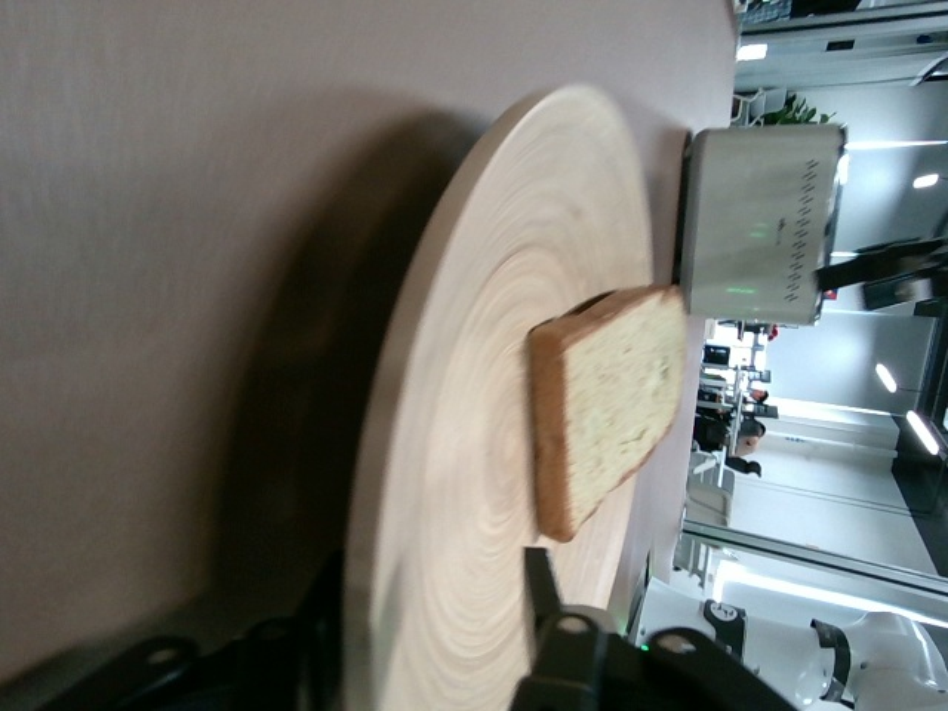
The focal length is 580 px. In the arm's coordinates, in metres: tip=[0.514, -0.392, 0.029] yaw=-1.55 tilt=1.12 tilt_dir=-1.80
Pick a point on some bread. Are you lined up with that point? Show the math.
Bread: at (608, 362)
Spot straight below the gripper: (415, 570)
Offset right in the picture ≈ 0.157 m
Offset up in the picture ≈ 0.019 m
Picture right, in the arm's axes = (cos(yaw), sin(yaw)) = (cos(-1.55), sin(-1.55)) = (0.021, -1.000)
Picture up, in the arm's axes = (-sin(yaw), cos(yaw)) = (1.000, 0.021)
Move = offset right * picture right + offset up * picture up = 0.157 * (0.021, -1.000) + 0.019 * (1.000, 0.021) = (0.022, -0.157) m
Goal = tip + move = (0.514, -0.392) + (0.022, -0.157) = (0.536, -0.549) m
Length of the move = sqrt(0.022^2 + (-0.157)^2) = 0.159 m
Lined up (within 0.02 m)? 0.159 >= 0.02, so no
